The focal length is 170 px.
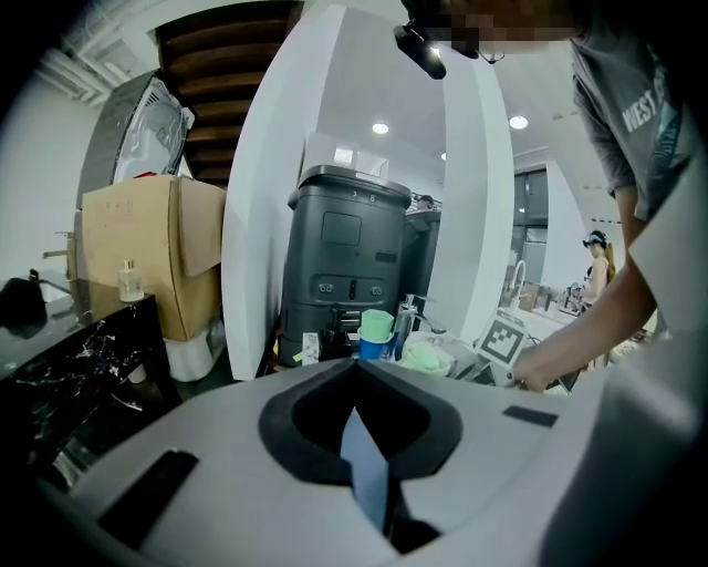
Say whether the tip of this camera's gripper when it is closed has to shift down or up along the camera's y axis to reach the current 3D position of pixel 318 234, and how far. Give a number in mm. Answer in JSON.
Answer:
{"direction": "up", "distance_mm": 238}

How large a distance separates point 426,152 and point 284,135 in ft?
13.812

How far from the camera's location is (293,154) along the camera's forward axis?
3.417ft

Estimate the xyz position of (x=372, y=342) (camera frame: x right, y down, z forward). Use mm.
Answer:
(40, 130, 335)

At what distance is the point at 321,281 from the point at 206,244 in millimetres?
435

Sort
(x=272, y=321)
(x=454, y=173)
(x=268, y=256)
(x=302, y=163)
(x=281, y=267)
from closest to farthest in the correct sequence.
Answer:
(x=454, y=173) → (x=268, y=256) → (x=272, y=321) → (x=281, y=267) → (x=302, y=163)

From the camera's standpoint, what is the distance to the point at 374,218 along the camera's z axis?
0.695 meters

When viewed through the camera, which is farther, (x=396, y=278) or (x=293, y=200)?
(x=396, y=278)

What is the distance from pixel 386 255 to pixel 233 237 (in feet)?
2.020

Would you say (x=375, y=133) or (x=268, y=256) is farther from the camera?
(x=375, y=133)

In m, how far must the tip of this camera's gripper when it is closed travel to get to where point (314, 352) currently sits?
0.241

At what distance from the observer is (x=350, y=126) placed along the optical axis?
2.888 m

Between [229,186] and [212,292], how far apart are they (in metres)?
0.384

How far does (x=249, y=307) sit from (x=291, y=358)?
0.321 meters

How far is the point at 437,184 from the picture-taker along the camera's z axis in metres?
3.711

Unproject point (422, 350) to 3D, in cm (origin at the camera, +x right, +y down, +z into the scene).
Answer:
(18.3, 18.8, 40.9)

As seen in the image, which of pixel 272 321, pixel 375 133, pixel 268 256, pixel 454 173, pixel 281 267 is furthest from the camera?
pixel 375 133

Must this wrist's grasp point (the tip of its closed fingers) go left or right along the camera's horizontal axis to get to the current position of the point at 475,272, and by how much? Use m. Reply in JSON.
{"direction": "right", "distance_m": 0.419}

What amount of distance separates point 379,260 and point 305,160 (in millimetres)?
1492

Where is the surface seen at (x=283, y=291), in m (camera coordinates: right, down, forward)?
(-0.326, 0.054, 0.752)

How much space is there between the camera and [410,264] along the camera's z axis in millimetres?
1059

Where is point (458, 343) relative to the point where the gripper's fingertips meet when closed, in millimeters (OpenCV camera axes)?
(302, 134, 319)

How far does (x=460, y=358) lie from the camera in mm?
406

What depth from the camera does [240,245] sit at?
50.4 cm

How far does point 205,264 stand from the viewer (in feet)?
1.322

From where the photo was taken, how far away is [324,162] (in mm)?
1528
